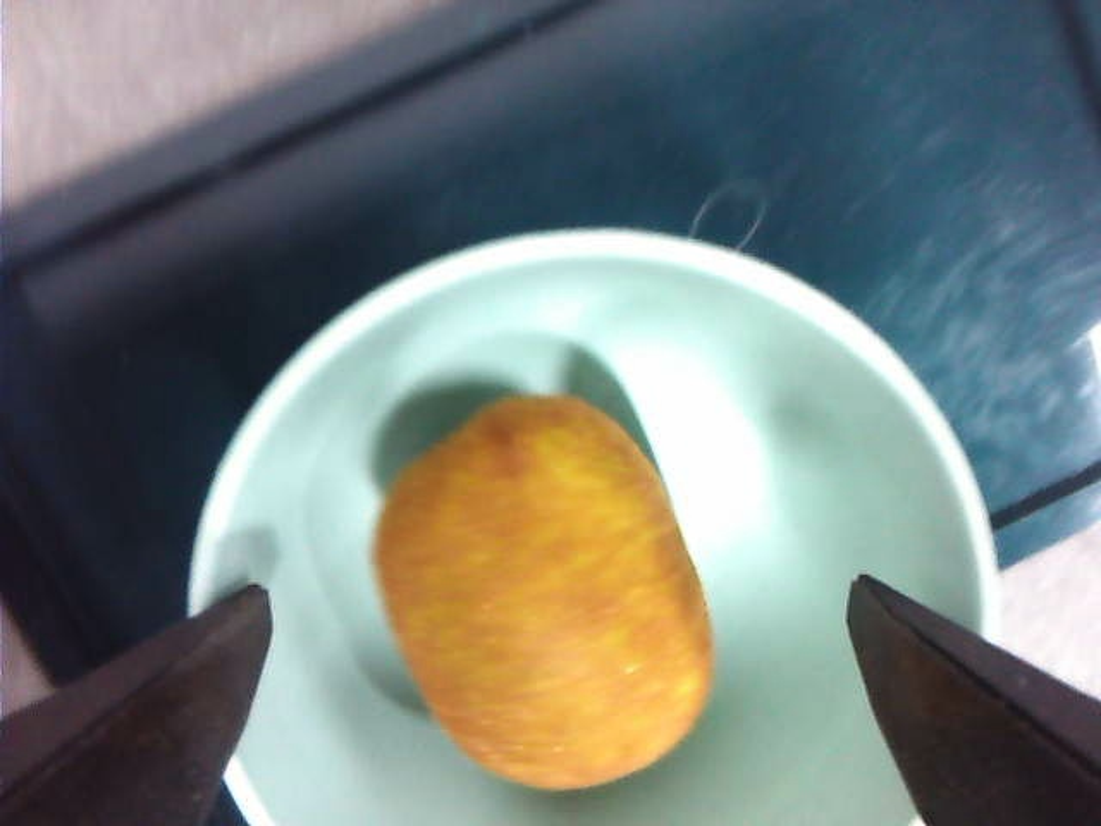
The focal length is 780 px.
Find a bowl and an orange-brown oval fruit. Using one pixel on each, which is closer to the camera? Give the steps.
Bowl: pixel (816, 472), depth ≈ 16.8 cm
Orange-brown oval fruit: pixel (541, 585), depth ≈ 13.1 cm
Compare the depths: 13.1 < 16.8
Closer: orange-brown oval fruit
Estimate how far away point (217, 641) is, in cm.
10.5
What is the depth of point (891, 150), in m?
0.18
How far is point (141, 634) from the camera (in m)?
0.17
